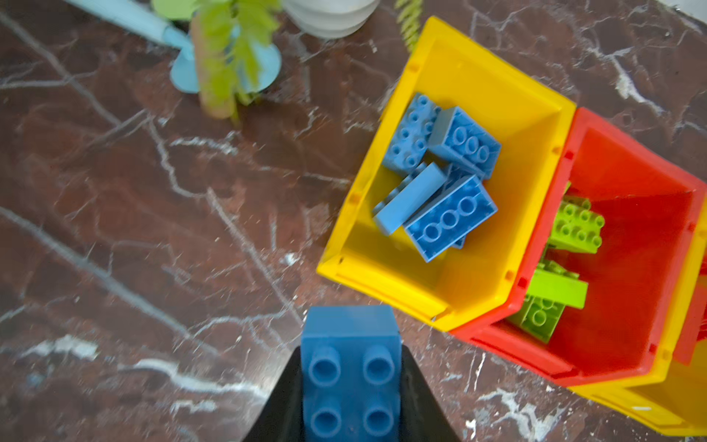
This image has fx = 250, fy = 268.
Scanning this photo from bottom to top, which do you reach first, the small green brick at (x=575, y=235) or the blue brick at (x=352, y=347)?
the blue brick
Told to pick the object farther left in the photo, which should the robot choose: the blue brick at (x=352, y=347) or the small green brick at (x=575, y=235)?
the blue brick
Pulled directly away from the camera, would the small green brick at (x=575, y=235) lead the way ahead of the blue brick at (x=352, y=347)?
yes
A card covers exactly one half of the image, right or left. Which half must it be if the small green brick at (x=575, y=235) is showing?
left
